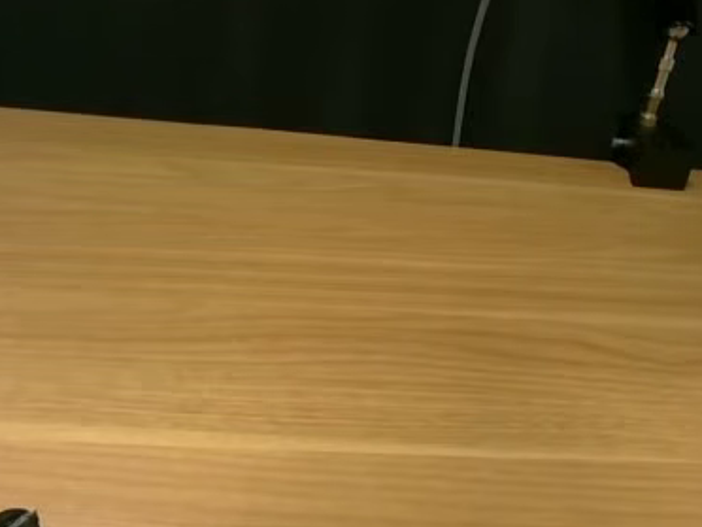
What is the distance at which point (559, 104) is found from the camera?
2.216ft

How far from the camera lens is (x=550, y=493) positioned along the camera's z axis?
297 mm

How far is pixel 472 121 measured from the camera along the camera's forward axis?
682 mm

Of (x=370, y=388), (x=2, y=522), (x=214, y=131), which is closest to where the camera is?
(x=2, y=522)

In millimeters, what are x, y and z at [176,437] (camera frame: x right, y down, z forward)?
(-73, 73, 310)

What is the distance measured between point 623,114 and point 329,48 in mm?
277

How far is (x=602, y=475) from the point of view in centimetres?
30.9

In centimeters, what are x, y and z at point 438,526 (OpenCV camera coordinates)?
(3.4, 10.1, 27.9)

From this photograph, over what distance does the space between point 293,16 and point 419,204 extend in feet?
0.74

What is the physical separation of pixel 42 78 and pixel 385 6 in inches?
11.95

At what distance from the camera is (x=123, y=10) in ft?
2.08

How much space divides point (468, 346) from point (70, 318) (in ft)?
0.66

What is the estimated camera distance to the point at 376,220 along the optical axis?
1.621 feet

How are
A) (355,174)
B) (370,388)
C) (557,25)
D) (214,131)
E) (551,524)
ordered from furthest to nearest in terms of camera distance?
(557,25) → (214,131) → (355,174) → (370,388) → (551,524)

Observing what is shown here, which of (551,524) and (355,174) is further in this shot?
(355,174)

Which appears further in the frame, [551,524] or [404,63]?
[404,63]

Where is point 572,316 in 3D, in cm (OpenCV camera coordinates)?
(12.7, 3.0, 41.5)

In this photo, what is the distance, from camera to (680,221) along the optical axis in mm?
536

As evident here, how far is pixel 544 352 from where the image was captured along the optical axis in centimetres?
38.2

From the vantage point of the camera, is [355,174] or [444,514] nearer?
[444,514]

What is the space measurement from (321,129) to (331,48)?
73 millimetres

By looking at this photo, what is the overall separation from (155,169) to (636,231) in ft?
1.12

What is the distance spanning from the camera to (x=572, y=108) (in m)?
0.68
